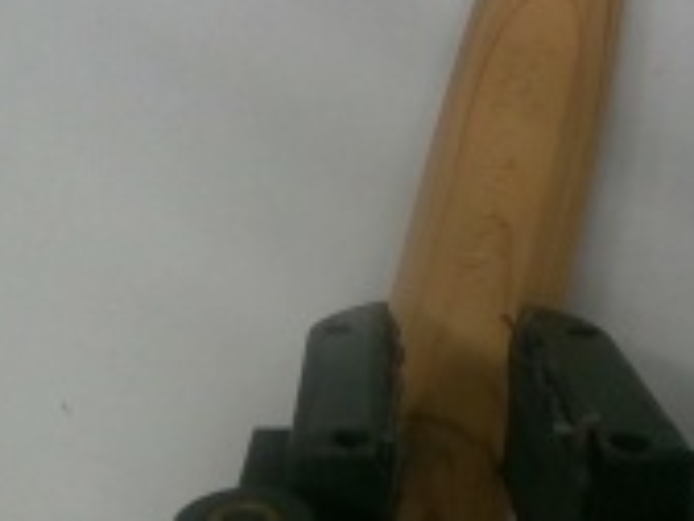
The spot at pixel (30, 134) closer than the spot at pixel (514, 138)?
No
Please report the distance between the lens and the spot at pixel (522, 489). Roughly is fine.
0.09 metres
I'd like the distance from the camera to the spot at pixel (559, 303). Roughly is fine.
0.12 metres
